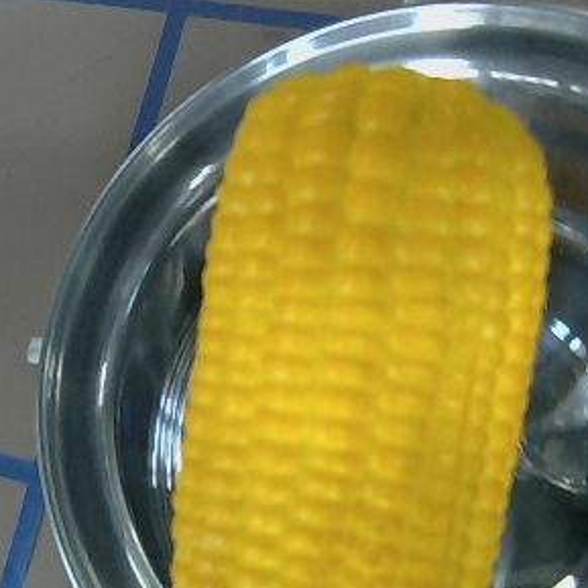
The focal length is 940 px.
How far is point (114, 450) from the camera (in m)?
0.294
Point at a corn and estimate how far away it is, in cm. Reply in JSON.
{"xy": [377, 273], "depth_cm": 12.7}
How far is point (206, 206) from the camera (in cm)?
31.6
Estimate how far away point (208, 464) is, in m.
0.136
